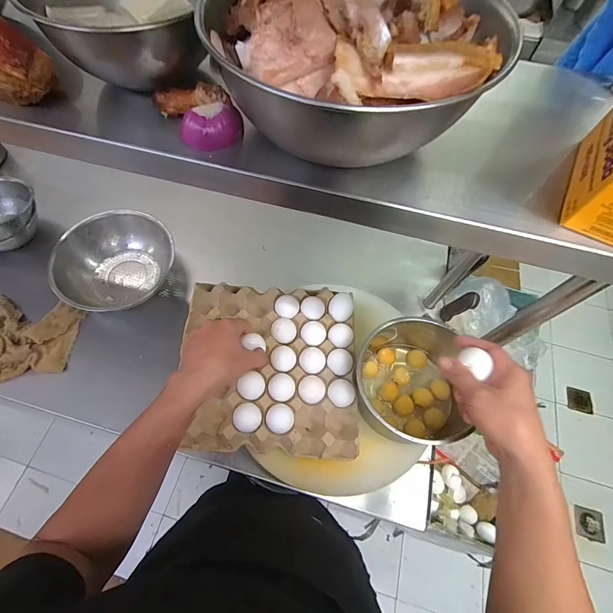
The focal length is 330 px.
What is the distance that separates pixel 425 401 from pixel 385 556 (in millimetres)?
1077

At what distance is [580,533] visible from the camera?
135.1cm

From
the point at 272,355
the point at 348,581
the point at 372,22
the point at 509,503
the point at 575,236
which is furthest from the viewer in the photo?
the point at 348,581

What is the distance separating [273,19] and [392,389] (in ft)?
1.61

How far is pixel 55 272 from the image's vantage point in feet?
2.22

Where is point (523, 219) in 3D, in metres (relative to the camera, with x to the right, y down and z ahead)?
(0.169, -0.068, 0.275)

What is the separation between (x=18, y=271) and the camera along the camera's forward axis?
2.734 feet

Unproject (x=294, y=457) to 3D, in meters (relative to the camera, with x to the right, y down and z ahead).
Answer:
(-0.020, 0.230, 0.502)

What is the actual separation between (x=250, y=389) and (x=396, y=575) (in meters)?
1.19

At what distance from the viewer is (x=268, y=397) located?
1.687 feet

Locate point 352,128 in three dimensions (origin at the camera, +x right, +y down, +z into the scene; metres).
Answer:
(0.033, -0.133, 0.255)

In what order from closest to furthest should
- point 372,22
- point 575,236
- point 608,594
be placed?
point 372,22 < point 575,236 < point 608,594

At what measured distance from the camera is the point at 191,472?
52.51 inches

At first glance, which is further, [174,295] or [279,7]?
[174,295]

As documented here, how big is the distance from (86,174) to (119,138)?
30.34 inches

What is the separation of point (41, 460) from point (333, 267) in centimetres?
149.6

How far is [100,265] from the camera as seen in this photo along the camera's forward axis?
762 mm

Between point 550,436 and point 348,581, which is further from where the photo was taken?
point 550,436

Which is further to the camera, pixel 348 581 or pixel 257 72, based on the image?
pixel 348 581

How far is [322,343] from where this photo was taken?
0.57 metres

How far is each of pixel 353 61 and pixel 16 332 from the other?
0.78 metres

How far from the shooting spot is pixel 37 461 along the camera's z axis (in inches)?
52.36

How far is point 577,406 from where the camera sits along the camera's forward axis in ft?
5.33
